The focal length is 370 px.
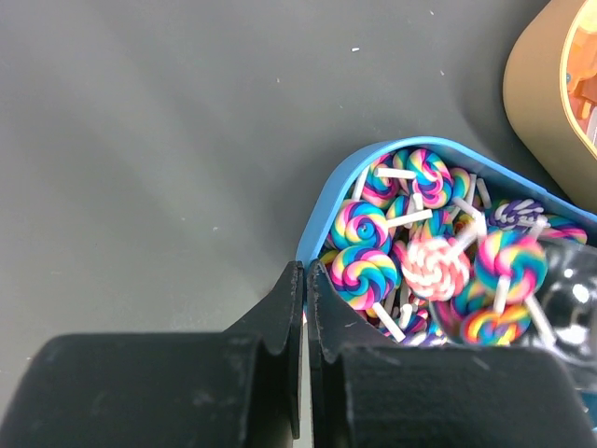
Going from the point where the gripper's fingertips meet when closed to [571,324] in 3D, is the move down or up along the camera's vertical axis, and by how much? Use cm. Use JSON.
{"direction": "down", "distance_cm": 2.3}

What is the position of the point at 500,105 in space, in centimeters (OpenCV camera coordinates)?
(10.0, -6.0, 18.3)

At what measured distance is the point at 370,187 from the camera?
0.538 ft

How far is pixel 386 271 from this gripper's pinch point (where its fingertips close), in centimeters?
3.4

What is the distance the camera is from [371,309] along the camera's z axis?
0.158 metres

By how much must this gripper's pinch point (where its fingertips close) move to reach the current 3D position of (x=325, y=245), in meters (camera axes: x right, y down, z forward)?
(0.009, -0.010, 0.010)

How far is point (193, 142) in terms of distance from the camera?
0.541 feet

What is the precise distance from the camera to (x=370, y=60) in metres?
0.169

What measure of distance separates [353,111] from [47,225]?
5.89 inches

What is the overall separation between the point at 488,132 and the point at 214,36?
14.1 cm

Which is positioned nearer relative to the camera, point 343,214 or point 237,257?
point 343,214

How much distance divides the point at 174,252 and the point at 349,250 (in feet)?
0.274

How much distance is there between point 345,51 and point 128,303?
0.158m

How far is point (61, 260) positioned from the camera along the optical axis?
0.167 meters

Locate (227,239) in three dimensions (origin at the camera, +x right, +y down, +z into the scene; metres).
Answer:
(-0.037, 0.007, 0.176)

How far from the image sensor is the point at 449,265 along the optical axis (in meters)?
0.156

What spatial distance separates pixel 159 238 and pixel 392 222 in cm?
10.8

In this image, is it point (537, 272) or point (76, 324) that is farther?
point (76, 324)

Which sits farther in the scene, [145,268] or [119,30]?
[145,268]

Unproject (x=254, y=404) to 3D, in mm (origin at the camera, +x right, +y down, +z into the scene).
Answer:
(-5, 18, 37)

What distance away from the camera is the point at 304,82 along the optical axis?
167 millimetres

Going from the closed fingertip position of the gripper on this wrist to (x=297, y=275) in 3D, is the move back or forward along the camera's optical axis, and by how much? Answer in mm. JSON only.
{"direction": "back", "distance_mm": 23}

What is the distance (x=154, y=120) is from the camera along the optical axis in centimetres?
16.1

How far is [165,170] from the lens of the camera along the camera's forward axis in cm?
16.6

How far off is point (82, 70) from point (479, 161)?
6.76 inches
